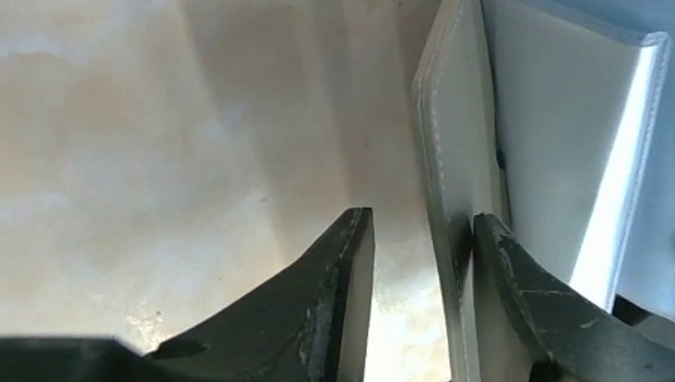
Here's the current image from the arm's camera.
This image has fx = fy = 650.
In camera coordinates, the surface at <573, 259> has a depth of 15.6 cm.
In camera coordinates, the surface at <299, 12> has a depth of 14.8 cm.
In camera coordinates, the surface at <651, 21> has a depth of 12.2 cm.
